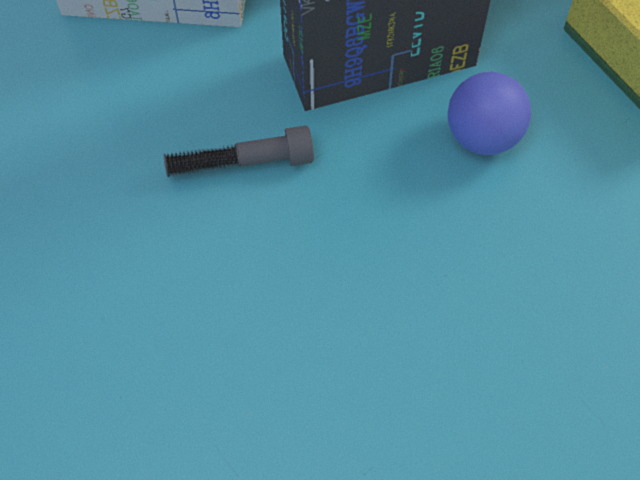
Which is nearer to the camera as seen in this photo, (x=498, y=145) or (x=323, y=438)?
(x=323, y=438)

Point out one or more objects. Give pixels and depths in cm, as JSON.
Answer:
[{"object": "bolt", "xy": [248, 153], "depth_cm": 46.2}]

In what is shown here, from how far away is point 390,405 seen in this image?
417 millimetres

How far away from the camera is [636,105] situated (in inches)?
19.26

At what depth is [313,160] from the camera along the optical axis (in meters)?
0.468

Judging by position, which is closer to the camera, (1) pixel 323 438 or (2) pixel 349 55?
(1) pixel 323 438

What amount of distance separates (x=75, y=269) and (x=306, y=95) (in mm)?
140

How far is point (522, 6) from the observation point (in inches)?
20.57

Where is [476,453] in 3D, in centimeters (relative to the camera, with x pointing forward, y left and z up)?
(40.6, -6.6, -9.0)

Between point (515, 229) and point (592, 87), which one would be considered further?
point (592, 87)

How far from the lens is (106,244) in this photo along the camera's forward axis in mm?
455

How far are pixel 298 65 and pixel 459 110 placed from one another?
82 millimetres

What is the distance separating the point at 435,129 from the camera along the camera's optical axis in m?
0.485

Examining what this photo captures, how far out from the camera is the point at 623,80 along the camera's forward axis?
19.33 inches

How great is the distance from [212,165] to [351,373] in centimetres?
12.2

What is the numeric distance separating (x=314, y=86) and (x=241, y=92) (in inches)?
1.73

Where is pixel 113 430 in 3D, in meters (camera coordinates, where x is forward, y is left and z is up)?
(0.412, 0.088, -0.081)

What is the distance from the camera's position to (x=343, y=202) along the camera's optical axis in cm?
46.5
